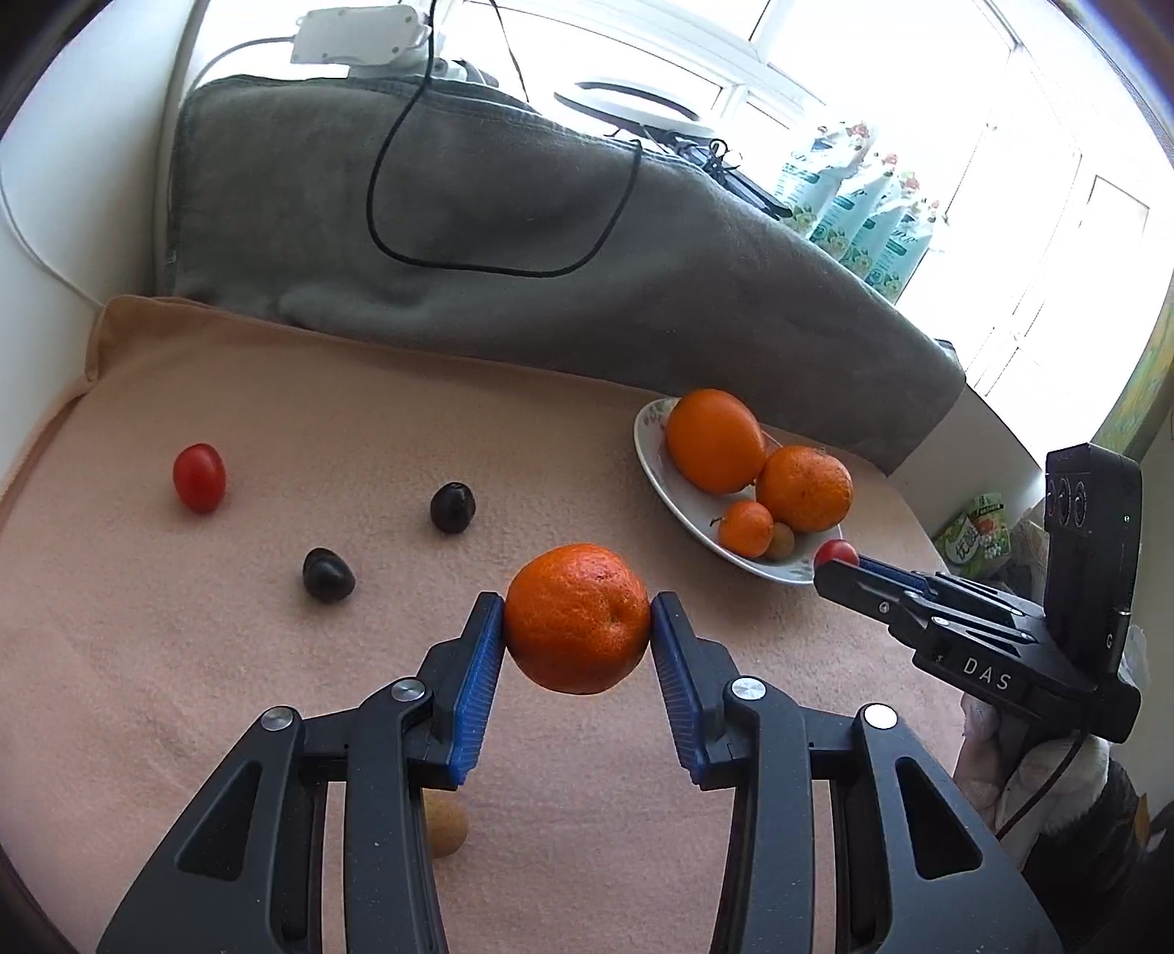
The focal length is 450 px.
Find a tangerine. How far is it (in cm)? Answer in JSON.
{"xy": [577, 604], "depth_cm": 10.3}
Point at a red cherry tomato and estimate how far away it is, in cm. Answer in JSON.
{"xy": [197, 472], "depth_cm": 15.4}
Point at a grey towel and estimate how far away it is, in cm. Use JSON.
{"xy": [698, 293], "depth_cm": 29.2}
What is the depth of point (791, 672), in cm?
22.4
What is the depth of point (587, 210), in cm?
25.2
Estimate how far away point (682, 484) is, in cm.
30.3
